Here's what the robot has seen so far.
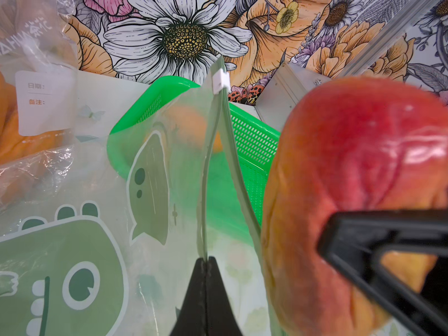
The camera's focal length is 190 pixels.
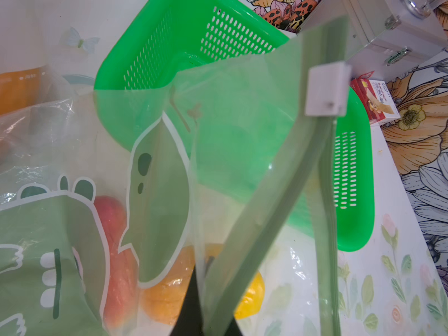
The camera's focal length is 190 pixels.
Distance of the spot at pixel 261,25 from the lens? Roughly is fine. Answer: Roughly 292 mm.
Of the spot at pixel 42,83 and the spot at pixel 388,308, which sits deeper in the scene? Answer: The spot at pixel 388,308 is the farther one.
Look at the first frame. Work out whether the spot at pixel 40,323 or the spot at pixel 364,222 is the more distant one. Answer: The spot at pixel 40,323 is farther.
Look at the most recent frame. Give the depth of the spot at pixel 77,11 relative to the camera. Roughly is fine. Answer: The camera is 270 mm from the spot at pixel 77,11.
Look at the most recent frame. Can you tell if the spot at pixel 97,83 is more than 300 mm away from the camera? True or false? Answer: False
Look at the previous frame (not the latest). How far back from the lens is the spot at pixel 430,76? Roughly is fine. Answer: Estimated at 545 mm.
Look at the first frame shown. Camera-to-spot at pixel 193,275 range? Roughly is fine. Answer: About 80 mm.
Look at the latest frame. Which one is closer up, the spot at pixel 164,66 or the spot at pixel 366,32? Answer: It looks like the spot at pixel 164,66 is nearer.
